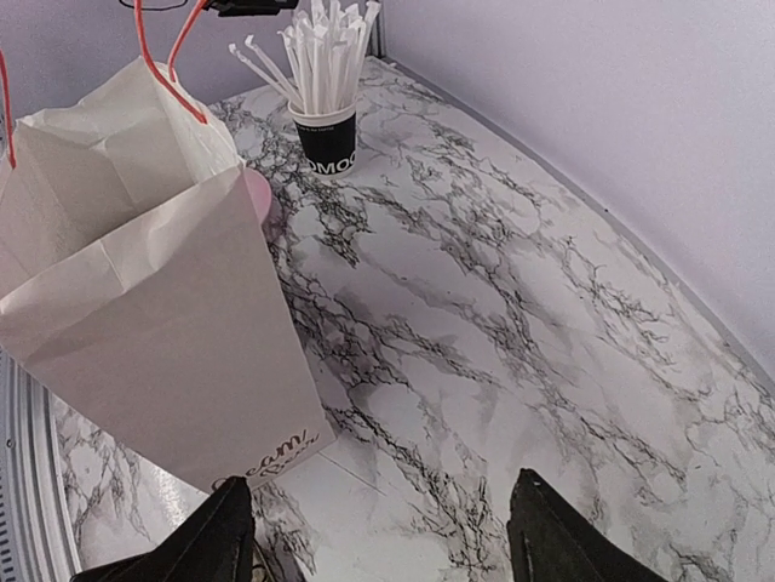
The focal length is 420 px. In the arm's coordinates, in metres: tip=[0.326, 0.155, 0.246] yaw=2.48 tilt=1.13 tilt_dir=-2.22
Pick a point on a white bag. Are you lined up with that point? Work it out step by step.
White bag: at (143, 308)
Where the gripper would land if lowered straight down: (389, 549)
Error right in the picture ≈ -0.086 m
Error up in the picture ≈ 0.062 m
Picture right, in the arm's axes = (cos(yaw), sin(yaw)) = (cos(2.48), sin(2.48)) = (-0.789, 0.614)
Picture up, in the arm's axes = (-sin(yaw), cos(yaw)) = (-0.614, -0.789)
Move = error right · picture right + error up · picture up = -0.086 · (-0.789, 0.614) + 0.062 · (-0.614, -0.789) = (0.030, -0.102) m
Target = tip + move = (0.326, 0.155) + (0.030, -0.102) = (0.356, 0.053) m
Length of the move = √(0.030² + (-0.102)²) = 0.106 m
Lined up (within 0.02 m)? 0.106 ≥ 0.02, so no
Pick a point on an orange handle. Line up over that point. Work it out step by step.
Orange handle: at (197, 114)
Where the gripper would land if lowered straight down: (389, 549)
Error right in the picture ≈ -0.080 m
Error up in the picture ≈ 0.148 m
Picture right, in the arm's axes = (cos(yaw), sin(yaw)) = (cos(2.48), sin(2.48)) = (-0.789, 0.614)
Picture up, in the arm's axes = (-sin(yaw), cos(yaw)) = (-0.614, -0.789)
Move = error right · picture right + error up · picture up = -0.080 · (-0.789, 0.614) + 0.148 · (-0.614, -0.789) = (-0.028, -0.166) m
Target = tip + move = (0.326, 0.155) + (-0.028, -0.166) = (0.298, -0.011) m
Length of the move = √((-0.028)² + (-0.166)²) = 0.168 m
Already lined up (within 0.02 m)? 0.168 ≥ 0.02, so no
